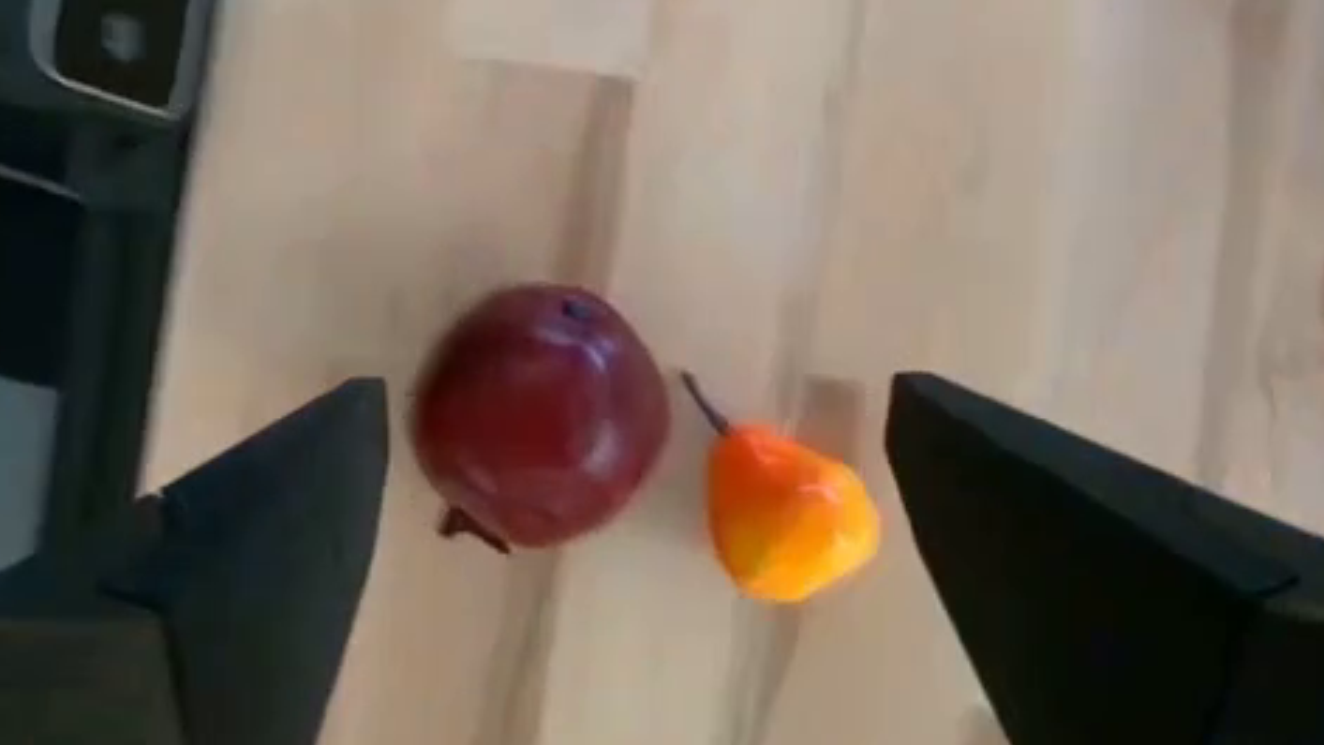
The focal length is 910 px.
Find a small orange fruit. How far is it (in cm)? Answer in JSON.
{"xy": [794, 515], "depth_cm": 16.5}
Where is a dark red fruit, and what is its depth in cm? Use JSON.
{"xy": [543, 420], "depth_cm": 14.9}
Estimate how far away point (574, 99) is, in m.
0.194
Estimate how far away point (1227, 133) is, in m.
0.187
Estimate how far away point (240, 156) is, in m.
0.196
